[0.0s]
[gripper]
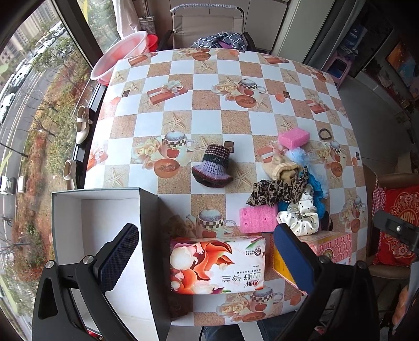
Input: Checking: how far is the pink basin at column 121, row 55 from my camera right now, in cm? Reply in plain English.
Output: Estimated at 68.2 cm.
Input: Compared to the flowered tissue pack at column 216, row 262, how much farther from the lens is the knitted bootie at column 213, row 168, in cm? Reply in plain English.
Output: It's 6.5 cm deeper.
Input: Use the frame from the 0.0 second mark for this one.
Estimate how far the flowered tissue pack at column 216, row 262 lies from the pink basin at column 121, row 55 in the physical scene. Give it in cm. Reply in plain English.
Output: It comes to 116.0 cm.
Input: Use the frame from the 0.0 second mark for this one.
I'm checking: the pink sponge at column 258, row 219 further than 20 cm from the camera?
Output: Yep
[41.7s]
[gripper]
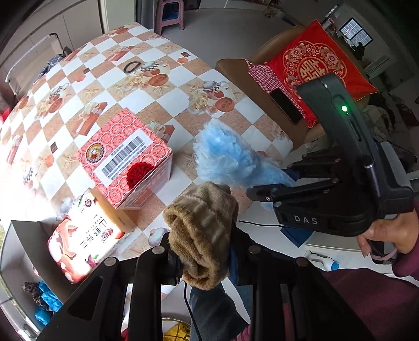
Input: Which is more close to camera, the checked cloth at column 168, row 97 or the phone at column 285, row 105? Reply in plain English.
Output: That's the checked cloth.
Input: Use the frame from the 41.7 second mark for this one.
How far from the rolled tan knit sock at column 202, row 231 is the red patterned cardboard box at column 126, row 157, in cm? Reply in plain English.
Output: Just about 10.3 cm.
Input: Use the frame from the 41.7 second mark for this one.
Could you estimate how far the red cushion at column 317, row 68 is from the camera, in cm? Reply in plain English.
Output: 41.8 cm from the camera.
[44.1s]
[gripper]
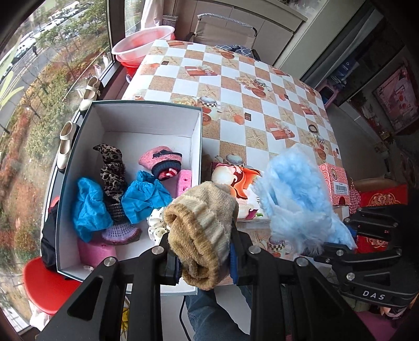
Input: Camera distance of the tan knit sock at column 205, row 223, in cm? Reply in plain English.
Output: I'd estimate 8.1 cm.
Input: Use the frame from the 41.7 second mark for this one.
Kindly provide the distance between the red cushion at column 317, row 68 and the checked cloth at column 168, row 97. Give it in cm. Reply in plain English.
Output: Roughly 61.1 cm.
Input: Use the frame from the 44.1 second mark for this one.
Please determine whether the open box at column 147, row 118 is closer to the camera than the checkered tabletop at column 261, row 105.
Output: Yep
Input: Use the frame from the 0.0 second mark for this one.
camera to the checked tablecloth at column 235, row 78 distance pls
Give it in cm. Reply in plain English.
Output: The camera is 39.7 cm from the checked tablecloth at column 235, row 78.
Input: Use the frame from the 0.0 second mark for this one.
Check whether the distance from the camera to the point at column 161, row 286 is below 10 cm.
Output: Nope
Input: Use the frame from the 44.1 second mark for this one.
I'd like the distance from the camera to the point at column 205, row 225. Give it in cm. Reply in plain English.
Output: That's 8.1 cm.
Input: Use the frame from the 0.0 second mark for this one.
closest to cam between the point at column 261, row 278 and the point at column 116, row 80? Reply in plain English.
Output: The point at column 261, row 278 is in front.
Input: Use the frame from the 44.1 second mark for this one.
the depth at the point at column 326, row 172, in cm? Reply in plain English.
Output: It's about 22.2 cm away.
